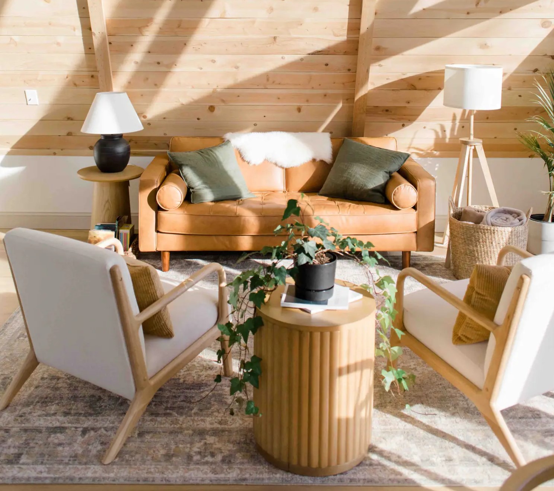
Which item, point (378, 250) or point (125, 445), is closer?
point (125, 445)

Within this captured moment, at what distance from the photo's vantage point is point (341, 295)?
2123 millimetres

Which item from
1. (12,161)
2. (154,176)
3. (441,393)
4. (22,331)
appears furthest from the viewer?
(12,161)

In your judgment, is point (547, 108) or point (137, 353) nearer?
point (137, 353)

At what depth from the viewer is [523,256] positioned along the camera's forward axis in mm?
2473

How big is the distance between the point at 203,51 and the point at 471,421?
323cm

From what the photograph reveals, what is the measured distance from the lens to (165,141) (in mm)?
4637

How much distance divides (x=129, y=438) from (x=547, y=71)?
3.98 metres

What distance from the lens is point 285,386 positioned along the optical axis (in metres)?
2.02

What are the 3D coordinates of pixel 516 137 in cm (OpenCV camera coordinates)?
(189, -86, 460)

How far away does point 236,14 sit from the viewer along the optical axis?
13.9ft

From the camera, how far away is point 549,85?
430 cm

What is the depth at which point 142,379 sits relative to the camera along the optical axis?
221cm

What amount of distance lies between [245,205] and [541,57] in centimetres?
253

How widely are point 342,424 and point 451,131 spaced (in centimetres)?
317

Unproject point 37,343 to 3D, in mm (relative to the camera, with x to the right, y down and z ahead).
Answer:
(-989, 404, 2402)

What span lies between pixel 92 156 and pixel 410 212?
2536 millimetres

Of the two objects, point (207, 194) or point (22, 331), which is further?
point (207, 194)

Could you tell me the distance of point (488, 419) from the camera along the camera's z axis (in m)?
2.15

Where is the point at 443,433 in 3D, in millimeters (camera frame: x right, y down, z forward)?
(675, 759, 2350)

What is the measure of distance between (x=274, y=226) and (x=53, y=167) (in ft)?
6.59

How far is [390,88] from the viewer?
4457 millimetres

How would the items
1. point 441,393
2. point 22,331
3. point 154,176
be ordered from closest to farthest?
point 441,393, point 22,331, point 154,176
